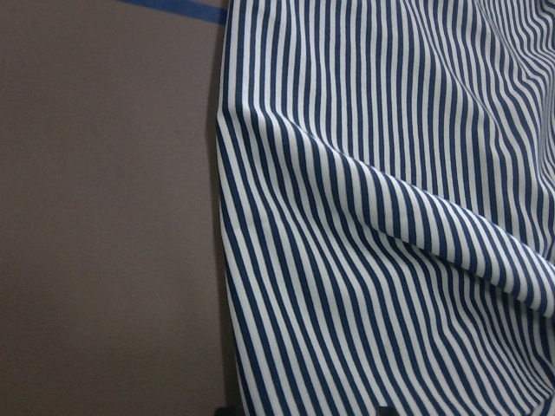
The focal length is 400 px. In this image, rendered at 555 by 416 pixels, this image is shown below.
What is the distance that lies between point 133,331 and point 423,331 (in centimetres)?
12.4

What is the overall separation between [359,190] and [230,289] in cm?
7.2

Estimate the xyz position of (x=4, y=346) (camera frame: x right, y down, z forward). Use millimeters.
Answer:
(-94, 47, 137)

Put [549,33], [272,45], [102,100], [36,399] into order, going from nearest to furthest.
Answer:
[36,399], [102,100], [272,45], [549,33]

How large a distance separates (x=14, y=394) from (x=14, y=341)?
1.8cm

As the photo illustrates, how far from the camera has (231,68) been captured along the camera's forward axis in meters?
0.189

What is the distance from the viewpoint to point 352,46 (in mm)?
220

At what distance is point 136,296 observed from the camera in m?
0.155

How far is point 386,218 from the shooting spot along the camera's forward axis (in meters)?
0.185

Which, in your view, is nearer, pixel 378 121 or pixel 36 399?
pixel 36 399

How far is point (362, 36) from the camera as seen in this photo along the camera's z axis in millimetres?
223

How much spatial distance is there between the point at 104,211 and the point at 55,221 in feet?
0.057

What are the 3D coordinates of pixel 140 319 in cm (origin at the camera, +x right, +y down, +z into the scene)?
(-5.2, 4.1, 15.3)

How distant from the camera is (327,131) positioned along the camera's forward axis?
0.202 meters

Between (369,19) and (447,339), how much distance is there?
0.575 feet

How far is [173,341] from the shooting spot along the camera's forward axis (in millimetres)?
155

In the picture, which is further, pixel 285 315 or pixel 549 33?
pixel 549 33

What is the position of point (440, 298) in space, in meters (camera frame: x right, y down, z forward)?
(0.076, 0.041, 0.189)

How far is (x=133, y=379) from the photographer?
5.80 inches

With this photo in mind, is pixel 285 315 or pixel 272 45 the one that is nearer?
pixel 285 315

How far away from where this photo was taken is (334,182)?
181 millimetres

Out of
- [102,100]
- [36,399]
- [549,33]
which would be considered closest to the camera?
[36,399]

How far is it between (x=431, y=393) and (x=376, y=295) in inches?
1.95
